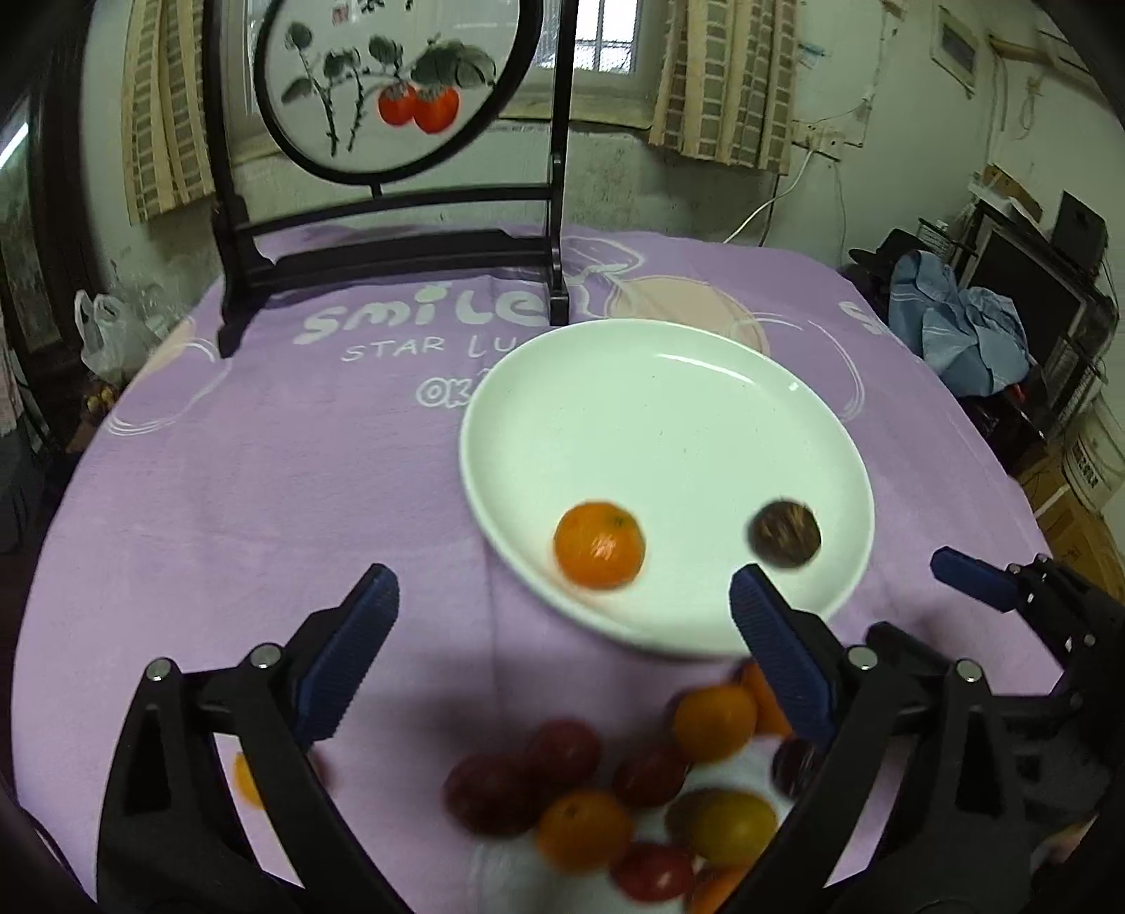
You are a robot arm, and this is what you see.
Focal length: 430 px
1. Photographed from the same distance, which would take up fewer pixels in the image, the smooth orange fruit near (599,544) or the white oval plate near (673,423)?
the smooth orange fruit
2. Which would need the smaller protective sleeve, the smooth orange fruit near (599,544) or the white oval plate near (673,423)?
the smooth orange fruit
